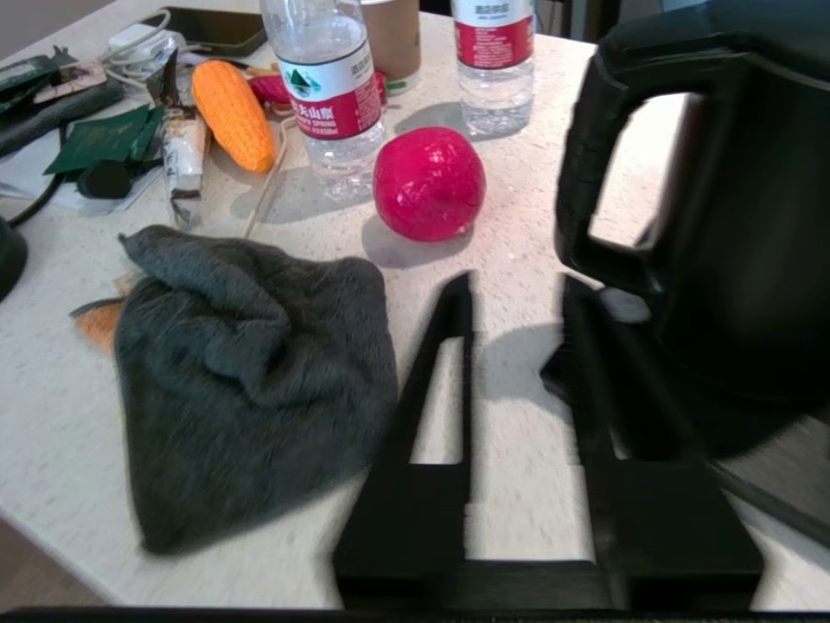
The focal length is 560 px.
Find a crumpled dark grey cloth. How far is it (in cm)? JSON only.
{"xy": [252, 372], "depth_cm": 32.5}
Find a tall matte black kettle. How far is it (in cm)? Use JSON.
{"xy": [797, 199], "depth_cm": 23.2}
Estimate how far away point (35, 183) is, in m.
0.488
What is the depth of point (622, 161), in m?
0.462
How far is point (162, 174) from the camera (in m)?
0.486
